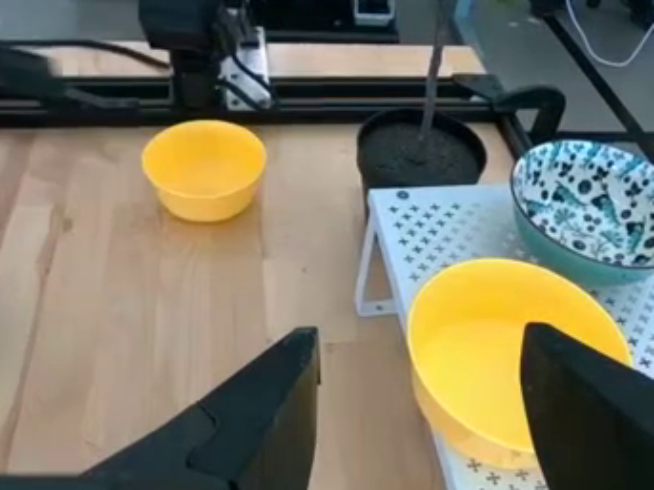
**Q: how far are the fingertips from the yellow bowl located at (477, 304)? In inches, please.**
10.5

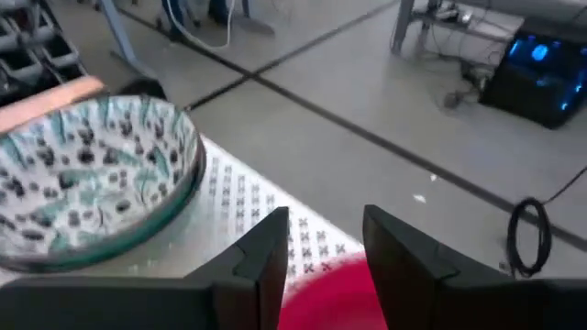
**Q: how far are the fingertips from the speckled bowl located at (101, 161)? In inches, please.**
7.1

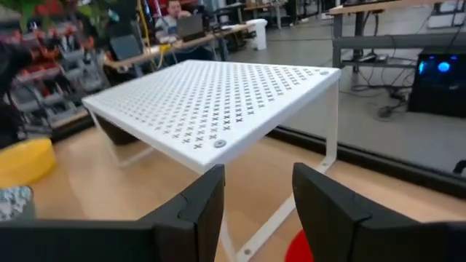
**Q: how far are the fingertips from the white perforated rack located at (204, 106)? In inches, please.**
6.4

